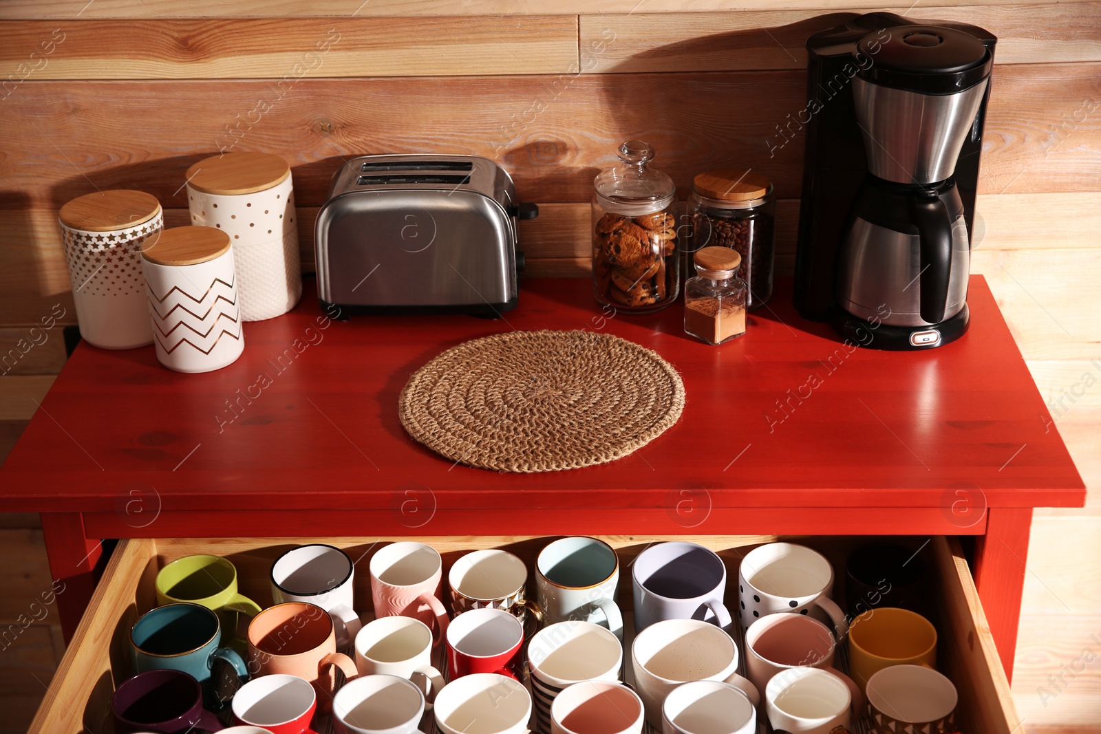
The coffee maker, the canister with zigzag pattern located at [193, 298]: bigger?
the coffee maker

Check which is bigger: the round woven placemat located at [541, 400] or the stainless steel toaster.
the round woven placemat

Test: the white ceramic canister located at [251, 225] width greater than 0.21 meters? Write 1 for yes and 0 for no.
0

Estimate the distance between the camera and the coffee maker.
roughly 1.66 meters

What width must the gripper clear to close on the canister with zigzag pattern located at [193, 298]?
roughly 0.10 meters

